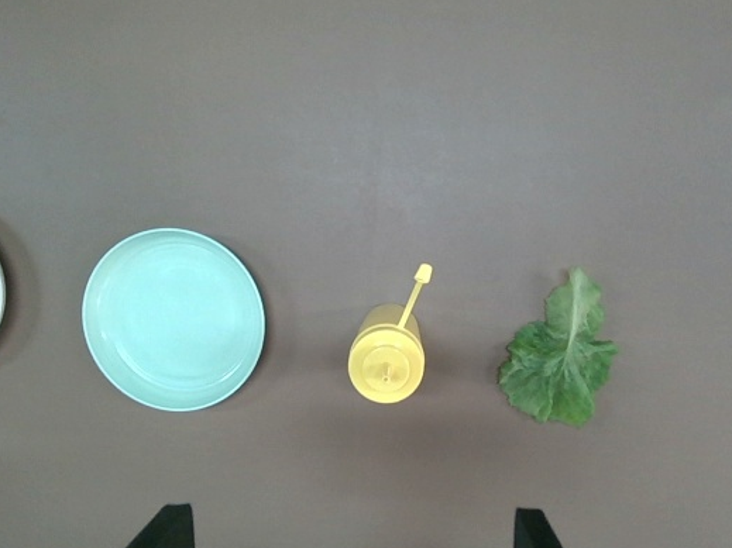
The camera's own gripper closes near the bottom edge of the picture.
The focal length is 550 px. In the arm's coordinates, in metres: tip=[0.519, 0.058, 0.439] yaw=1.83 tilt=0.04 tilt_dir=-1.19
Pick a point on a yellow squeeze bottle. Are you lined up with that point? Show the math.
Yellow squeeze bottle: at (387, 350)
Where the gripper would land: (391, 358)
Error right in the picture ≈ -0.003 m
Error up in the picture ≈ 0.007 m
Picture right, in the arm's axes = (cos(yaw), sin(yaw)) = (cos(1.83), sin(1.83)) = (-0.256, 0.967)
Picture up, in the arm's axes = (-sin(yaw), cos(yaw)) = (-0.967, -0.256)
Move = error right × picture right + error up × picture up = -0.003 × (-0.256, 0.967) + 0.007 × (-0.967, -0.256) = (-0.006, -0.005) m
Target = tip + move = (0.519, 0.058) + (-0.006, -0.005) = (0.513, 0.053) m
Length of the move = √((-0.006)² + (-0.005)²) = 0.008 m
Lined up (within 0.02 m)? 0.008 < 0.02, so yes
